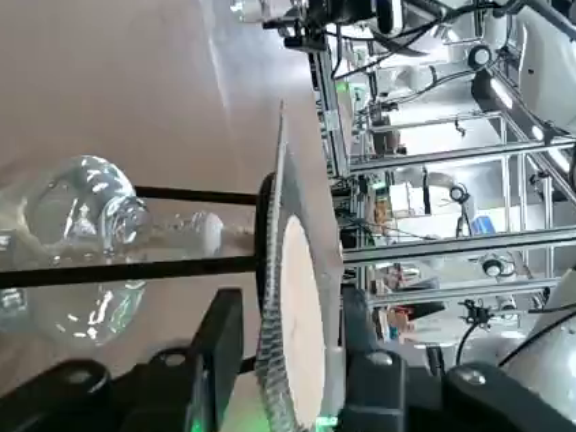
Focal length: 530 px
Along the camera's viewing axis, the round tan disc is 21.3 cm out.
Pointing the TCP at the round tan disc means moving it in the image down.
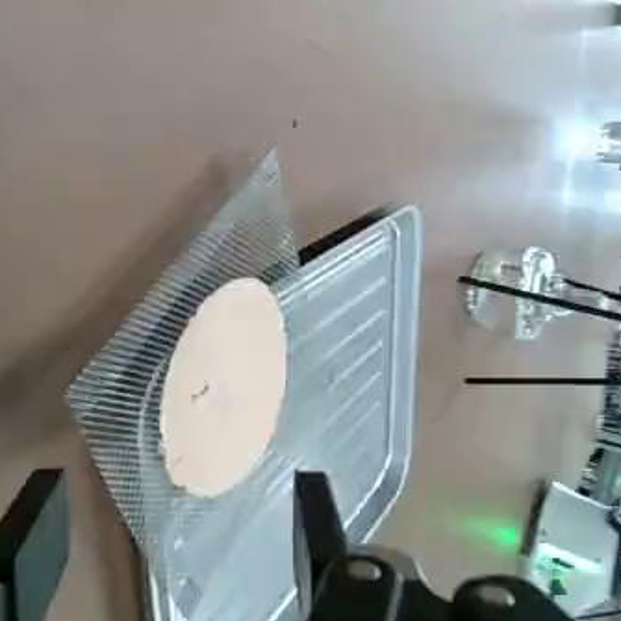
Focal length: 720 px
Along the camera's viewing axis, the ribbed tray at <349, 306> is 38.5 cm out.
